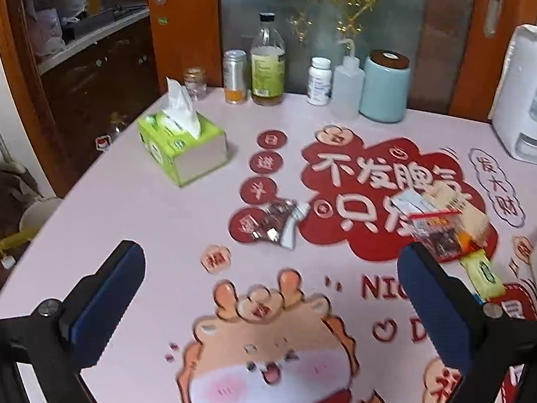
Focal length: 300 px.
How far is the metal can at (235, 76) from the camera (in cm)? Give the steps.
True span ≈ 12.0 cm
Edge pixels: (235, 49), (235, 103)
Apparent span = 103 − 49 = 54 px
Depth = focal length × true span ÷ apparent span = 300 × 12.0 ÷ 54 = 66.7 cm
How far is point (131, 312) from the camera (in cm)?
28.4
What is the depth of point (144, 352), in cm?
24.9
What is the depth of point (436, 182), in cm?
46.2
